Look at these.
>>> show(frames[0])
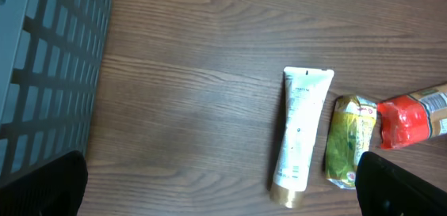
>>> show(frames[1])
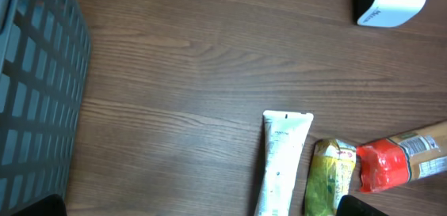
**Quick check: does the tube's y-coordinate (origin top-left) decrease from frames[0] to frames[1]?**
no

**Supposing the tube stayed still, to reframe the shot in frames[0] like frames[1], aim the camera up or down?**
up

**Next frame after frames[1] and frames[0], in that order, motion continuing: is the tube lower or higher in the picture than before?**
higher

